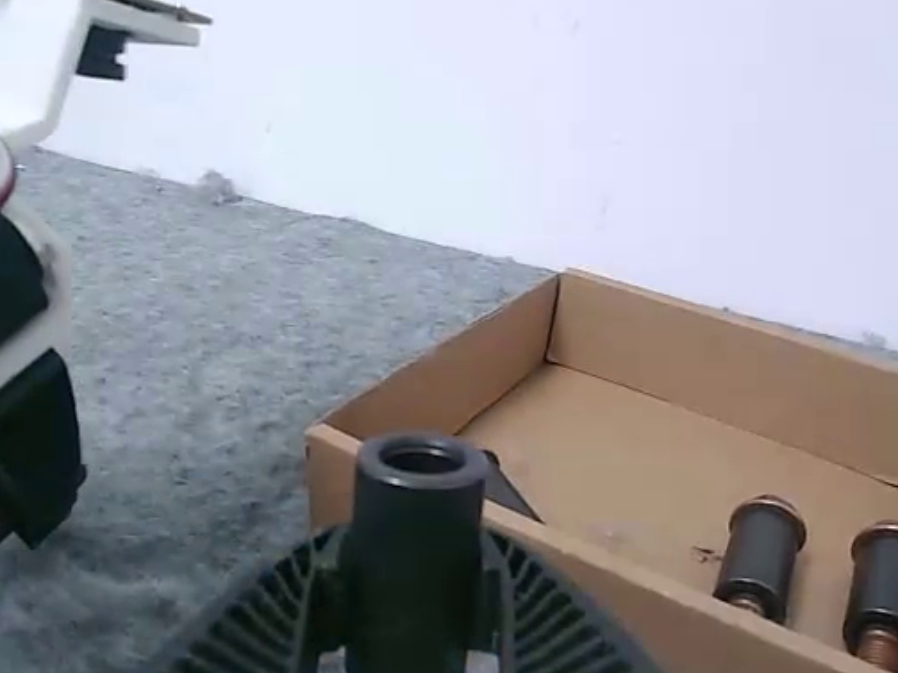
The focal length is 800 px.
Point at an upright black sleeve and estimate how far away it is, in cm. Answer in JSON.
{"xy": [413, 559], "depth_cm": 10.4}
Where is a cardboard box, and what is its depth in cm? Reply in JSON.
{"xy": [407, 397], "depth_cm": 24.6}
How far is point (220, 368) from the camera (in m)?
0.319
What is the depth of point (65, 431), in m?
0.187
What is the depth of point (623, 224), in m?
0.433
